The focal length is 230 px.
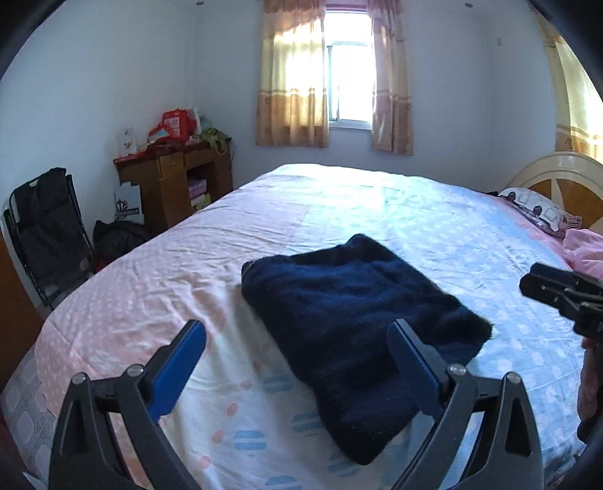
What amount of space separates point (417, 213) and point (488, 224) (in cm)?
34.2

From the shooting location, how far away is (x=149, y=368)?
0.220 feet

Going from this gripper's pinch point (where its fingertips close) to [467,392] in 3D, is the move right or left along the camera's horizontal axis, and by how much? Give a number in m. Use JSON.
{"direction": "right", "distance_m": 0.056}

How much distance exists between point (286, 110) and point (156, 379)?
7.858 ft

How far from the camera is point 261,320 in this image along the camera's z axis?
0.295m

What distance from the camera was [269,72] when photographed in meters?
1.759

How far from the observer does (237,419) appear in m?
0.182

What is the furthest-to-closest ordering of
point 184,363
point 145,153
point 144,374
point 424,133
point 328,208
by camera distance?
point 424,133
point 145,153
point 328,208
point 184,363
point 144,374

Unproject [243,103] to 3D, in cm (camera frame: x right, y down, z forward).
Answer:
(-54.9, -163.9, 202.7)

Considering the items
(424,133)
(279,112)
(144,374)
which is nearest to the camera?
(144,374)

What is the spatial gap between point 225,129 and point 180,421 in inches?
104.95

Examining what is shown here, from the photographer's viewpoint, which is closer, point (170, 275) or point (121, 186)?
point (170, 275)

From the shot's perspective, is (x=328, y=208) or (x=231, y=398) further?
(x=328, y=208)

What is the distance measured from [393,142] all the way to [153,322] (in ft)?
7.258

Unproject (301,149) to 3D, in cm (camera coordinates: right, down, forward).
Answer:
(6.6, -108.0, 213.4)

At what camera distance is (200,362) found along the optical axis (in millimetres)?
243

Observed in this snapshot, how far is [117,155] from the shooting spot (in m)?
1.416

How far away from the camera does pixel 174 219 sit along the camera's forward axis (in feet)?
5.527

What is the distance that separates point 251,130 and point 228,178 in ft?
1.922

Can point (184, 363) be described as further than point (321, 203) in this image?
No

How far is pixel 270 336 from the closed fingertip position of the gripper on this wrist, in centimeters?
16.1

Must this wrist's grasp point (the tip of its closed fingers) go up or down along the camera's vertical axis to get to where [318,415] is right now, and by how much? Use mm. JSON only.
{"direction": "down", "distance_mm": 118}

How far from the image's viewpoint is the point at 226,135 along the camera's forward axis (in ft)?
7.188

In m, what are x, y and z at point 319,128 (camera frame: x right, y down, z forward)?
(0.232, -1.229, 1.954)

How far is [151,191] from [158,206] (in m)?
0.137

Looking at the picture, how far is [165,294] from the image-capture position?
0.342m

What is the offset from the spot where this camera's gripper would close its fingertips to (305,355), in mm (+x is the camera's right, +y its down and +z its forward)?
(10, 54, 66)
